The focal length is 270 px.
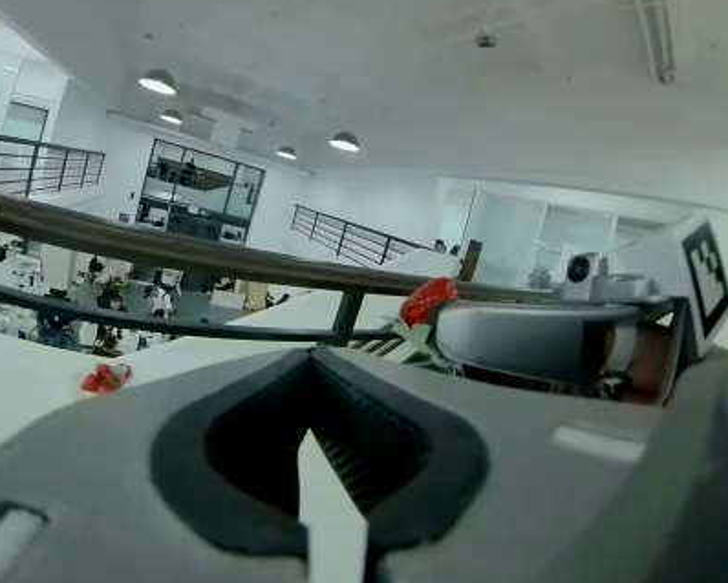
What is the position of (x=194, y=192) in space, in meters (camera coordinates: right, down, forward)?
(-4.725, -2.618, 6.468)

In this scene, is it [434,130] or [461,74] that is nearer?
[461,74]

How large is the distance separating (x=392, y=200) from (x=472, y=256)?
2416 mm

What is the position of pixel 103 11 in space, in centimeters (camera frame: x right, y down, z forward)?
(-376.0, -392.7, 154.8)

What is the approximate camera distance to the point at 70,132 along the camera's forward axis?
2.87 meters

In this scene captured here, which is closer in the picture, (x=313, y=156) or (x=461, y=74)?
(x=461, y=74)

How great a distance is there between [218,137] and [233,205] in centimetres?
216.9

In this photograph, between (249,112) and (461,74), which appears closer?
(461,74)

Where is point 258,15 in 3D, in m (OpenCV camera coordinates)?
(-1.341, -3.797, 2.429)

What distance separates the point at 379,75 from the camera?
3774mm

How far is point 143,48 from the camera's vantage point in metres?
2.83

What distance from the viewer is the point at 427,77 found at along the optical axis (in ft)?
11.91

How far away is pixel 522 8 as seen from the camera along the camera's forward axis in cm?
182.4

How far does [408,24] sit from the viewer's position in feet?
8.25

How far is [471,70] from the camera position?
322.9cm

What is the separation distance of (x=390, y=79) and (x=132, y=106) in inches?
248.25

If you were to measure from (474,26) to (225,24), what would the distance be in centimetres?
361.4

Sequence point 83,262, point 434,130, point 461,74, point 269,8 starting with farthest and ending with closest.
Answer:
1. point 83,262
2. point 434,130
3. point 461,74
4. point 269,8

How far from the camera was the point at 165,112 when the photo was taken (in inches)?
168.92

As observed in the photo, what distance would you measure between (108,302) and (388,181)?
625.7cm

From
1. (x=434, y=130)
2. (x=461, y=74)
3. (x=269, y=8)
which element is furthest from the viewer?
(x=434, y=130)

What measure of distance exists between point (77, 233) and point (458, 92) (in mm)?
5225

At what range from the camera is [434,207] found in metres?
5.12
